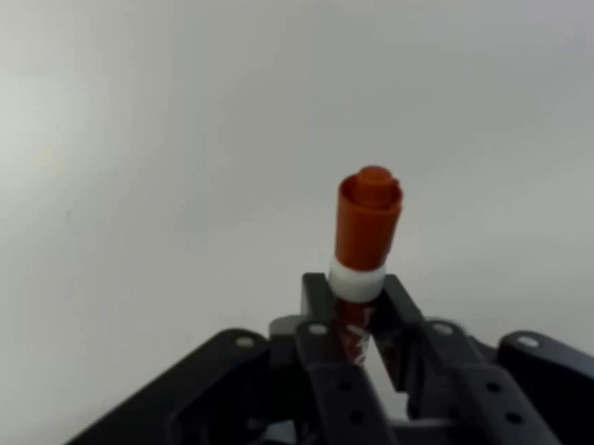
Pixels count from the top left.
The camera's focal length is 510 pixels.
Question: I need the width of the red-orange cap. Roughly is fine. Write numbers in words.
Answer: sixteen millimetres

